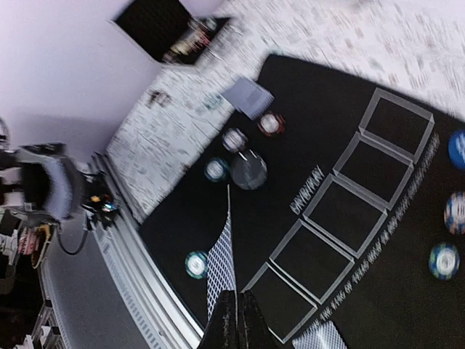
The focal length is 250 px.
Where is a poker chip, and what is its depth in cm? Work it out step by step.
Pixel: (196, 263)
Edge pixels: (196, 251), (196, 278)
Size in pixels = 278 − 251 = 27 px
Physical size ≈ 4.1 cm
Depth = focal length × physical size / size in pixels = 250 × 4.1 / 27 = 38.0 cm
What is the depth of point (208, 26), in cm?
65.1
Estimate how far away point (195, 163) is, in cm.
48.2
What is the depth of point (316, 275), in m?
0.297
